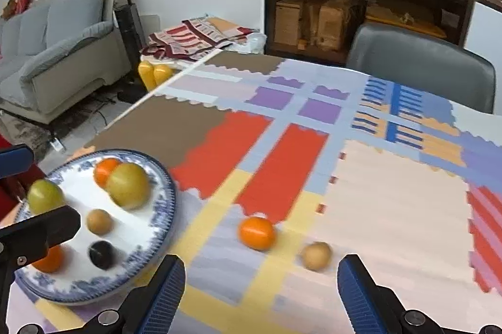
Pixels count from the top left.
Does nudging the yellow pear on its right side, as the camera sees it, move it farther or closer, relative to the small brown fruit located at <316, 256>?
(A) closer
(B) farther
Answer: (B)
Suppose the picture is shown in a mirror. Does the dark plum then appear on the right?
(A) yes
(B) no
Answer: (A)
Would the yellow pear be left of centre in a horizontally flipped copy of this image?
(A) no
(B) yes
Answer: (A)
If the camera were centred on the small brown fruit located at <316, 256> and should pan to centre the dark plum, which pan direction would be an error, left or right?
(A) right
(B) left
Answer: (A)
If you covered the left half of this photo with your hand, would most of the blue-patterned plate located at <160, 228> still be visible?
(A) no
(B) yes
Answer: (A)
After a left-right mirror of this image, would the blue-patterned plate located at <160, 228> sit in the left or right half?
(A) left
(B) right
Answer: (B)
